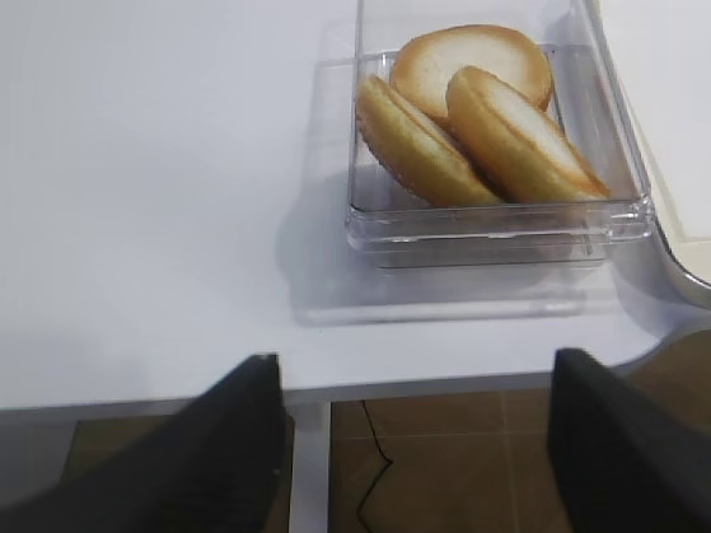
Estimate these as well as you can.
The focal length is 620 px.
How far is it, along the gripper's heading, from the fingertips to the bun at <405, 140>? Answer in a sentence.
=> To be level with the bun at <405, 140>, the gripper must still advance 16.1 centimetres.
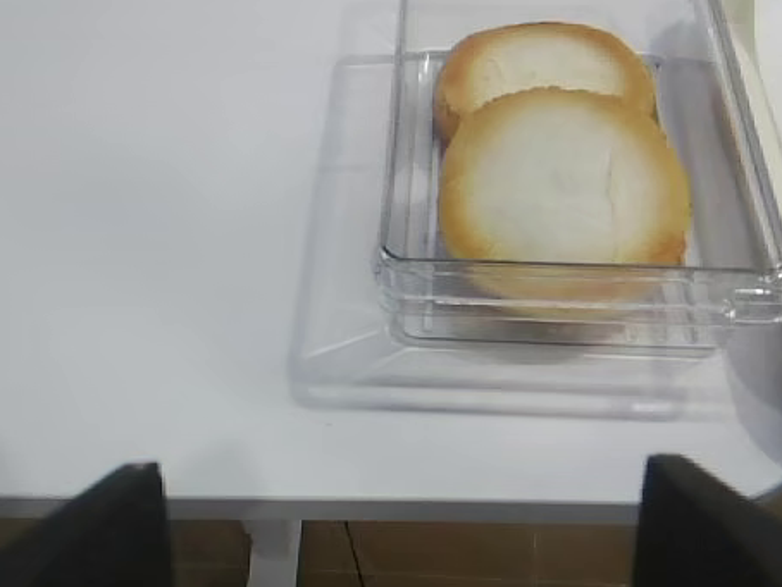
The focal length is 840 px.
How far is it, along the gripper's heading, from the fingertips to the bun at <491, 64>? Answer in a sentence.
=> To be level with the bun at <491, 64>, the gripper must still advance 30.0 centimetres.
